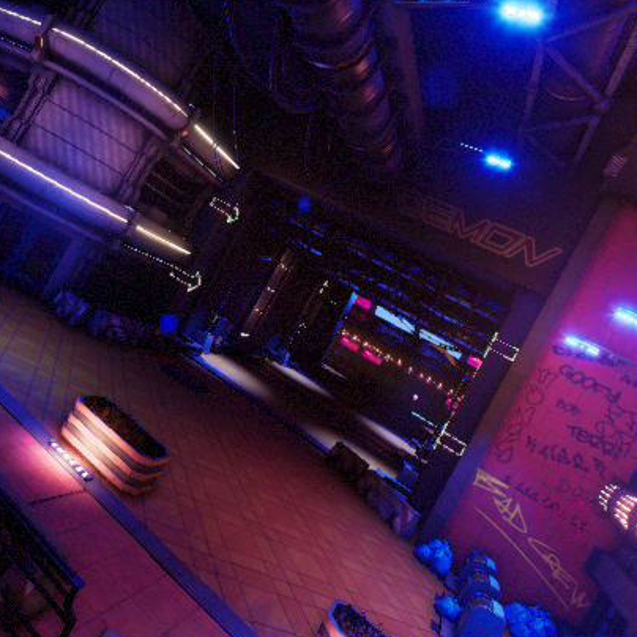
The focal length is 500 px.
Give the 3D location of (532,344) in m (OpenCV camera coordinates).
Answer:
(6.49, 0.66, 17.09)

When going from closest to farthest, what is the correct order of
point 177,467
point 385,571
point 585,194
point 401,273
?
point 177,467, point 385,571, point 585,194, point 401,273

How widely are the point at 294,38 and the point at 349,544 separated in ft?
42.7

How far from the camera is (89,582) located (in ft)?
23.5

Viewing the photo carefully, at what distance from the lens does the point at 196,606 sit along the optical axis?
8.17 metres

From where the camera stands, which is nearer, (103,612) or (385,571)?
(103,612)

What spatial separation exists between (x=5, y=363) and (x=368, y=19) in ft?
39.6

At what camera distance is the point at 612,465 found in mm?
16391

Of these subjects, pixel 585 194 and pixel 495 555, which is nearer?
pixel 495 555

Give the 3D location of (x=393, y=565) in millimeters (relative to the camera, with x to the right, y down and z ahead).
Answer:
(1818, 6387, 14707)

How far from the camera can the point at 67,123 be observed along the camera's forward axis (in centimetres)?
1648

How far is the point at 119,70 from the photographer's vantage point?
623 inches

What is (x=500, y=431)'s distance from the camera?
17171 mm

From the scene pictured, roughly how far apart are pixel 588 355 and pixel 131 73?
686 inches

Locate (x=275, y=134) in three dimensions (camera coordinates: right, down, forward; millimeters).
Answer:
(-2070, -8641, 22683)

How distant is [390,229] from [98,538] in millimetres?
16446

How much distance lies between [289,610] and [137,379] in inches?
357

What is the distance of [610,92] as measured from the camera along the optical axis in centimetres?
1441

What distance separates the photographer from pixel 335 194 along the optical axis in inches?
840

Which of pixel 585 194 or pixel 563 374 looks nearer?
pixel 563 374

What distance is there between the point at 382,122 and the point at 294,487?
1163cm

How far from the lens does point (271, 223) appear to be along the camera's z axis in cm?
2706

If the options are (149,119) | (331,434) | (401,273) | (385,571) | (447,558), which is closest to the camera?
(385,571)
